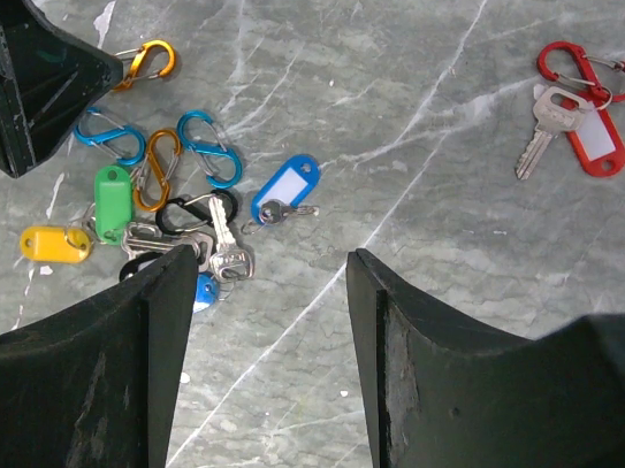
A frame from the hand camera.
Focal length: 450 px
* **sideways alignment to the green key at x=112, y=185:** left by 10.5 centimetres
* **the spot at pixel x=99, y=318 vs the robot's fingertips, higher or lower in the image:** lower
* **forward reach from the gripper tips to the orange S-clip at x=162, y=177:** 10.0 centimetres
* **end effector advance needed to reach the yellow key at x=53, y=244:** 7.7 centimetres
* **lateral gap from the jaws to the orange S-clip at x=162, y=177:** left by 7.2 centimetres
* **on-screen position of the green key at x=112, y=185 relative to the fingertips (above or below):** above
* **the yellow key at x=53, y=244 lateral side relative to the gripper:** left
